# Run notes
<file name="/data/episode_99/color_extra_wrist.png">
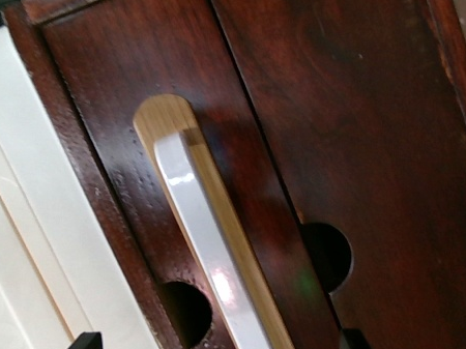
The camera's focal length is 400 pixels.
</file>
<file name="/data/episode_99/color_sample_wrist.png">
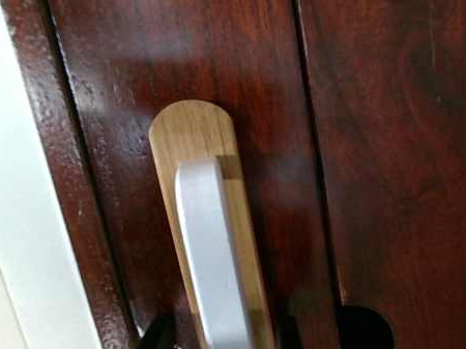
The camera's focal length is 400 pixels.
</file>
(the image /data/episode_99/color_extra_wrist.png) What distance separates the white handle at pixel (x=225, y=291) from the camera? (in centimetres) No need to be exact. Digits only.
18
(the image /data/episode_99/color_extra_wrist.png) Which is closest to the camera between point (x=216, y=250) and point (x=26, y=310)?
point (x=216, y=250)
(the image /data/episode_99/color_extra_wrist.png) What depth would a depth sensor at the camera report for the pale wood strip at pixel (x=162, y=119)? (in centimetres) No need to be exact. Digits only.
20
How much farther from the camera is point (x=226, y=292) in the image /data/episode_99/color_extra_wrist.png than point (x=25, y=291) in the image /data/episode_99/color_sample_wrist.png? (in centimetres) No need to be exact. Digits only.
3
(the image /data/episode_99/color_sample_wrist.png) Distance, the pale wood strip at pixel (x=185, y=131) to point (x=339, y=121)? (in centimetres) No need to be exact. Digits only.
6
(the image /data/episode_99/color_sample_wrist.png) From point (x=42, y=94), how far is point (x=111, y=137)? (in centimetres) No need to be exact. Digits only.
3
